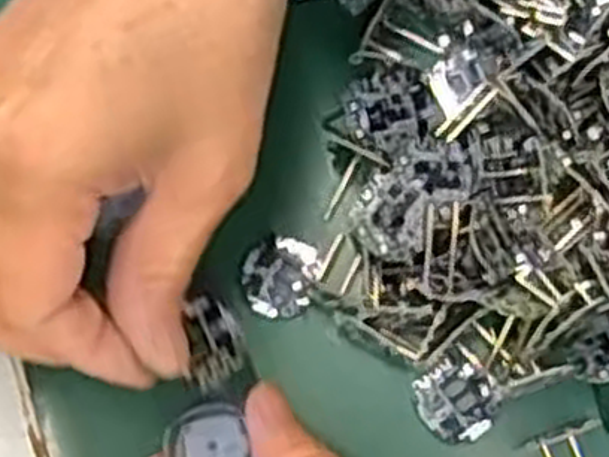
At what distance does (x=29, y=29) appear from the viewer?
0.863 feet

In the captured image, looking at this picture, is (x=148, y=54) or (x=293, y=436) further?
(x=293, y=436)

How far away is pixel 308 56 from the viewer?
0.346 metres

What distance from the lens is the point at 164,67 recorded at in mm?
262

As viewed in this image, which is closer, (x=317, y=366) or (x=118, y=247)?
(x=118, y=247)

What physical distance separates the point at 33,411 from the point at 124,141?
115 millimetres

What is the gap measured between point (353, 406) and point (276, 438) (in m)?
0.028

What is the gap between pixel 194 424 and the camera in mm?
331

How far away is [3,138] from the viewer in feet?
0.830

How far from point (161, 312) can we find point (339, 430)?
68mm

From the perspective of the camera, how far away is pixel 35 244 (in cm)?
26.1

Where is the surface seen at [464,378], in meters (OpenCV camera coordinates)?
(0.046, 0.043, 0.331)

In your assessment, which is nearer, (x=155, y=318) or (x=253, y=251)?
(x=155, y=318)

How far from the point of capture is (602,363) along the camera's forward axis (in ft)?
1.047

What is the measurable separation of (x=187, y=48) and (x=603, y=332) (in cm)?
14.5

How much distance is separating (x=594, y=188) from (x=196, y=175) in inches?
4.63

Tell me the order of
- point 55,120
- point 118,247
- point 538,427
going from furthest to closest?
1. point 538,427
2. point 118,247
3. point 55,120

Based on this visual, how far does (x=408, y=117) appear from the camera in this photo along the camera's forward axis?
1.115ft

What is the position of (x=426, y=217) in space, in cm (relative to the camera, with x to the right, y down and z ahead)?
(3.4, -0.3, 32.0)

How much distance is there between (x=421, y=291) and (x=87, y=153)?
11.1 cm

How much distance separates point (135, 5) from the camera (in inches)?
10.33

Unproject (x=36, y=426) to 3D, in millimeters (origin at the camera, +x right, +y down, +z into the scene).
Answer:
(-77, 57, 341)

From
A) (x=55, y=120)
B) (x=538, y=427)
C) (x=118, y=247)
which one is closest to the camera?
(x=55, y=120)
